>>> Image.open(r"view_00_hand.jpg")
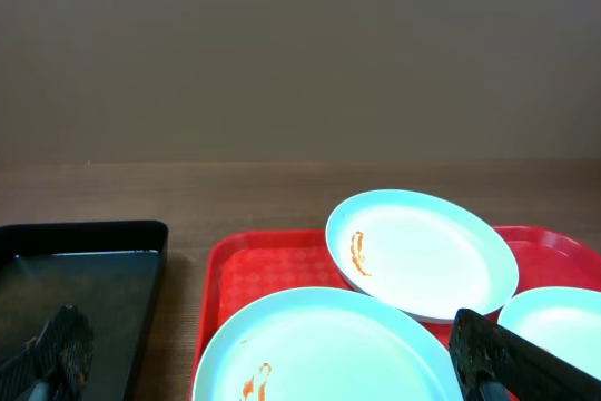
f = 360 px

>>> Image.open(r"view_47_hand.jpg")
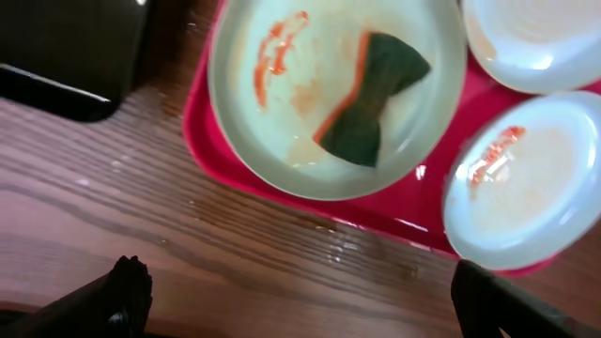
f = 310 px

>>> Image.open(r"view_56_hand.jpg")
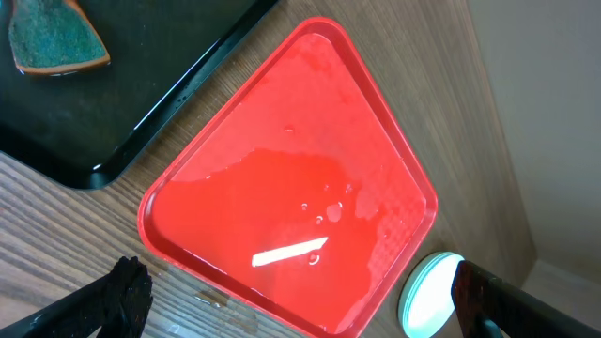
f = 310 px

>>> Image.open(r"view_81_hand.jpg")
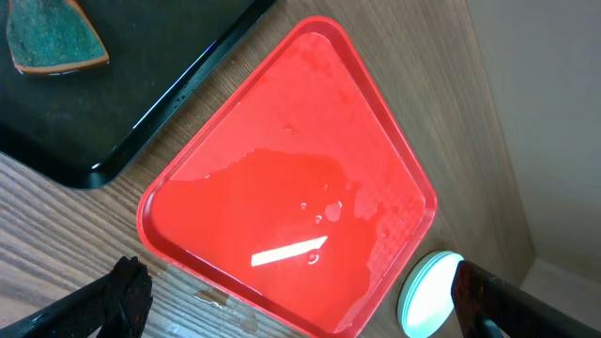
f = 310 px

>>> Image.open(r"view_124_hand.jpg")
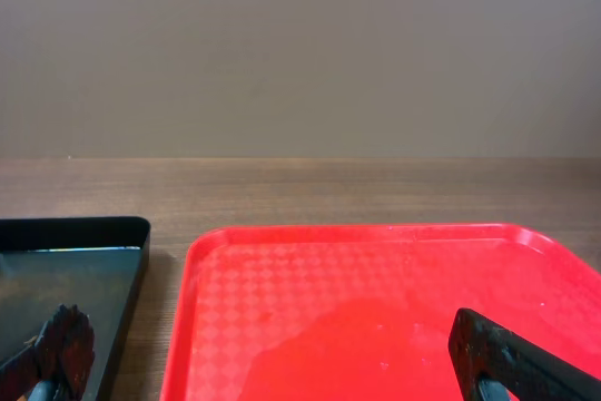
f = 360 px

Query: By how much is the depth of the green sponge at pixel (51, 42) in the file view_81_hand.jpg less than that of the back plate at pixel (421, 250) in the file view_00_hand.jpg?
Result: 7.5 in.
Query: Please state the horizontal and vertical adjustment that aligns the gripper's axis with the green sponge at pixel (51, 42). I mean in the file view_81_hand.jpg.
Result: Left by 6.4 in, up by 2.4 in.
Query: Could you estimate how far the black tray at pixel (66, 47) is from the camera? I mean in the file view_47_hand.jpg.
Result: 7.8 in.
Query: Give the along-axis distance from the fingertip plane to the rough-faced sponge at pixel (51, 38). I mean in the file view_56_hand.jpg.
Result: 5.6 in.
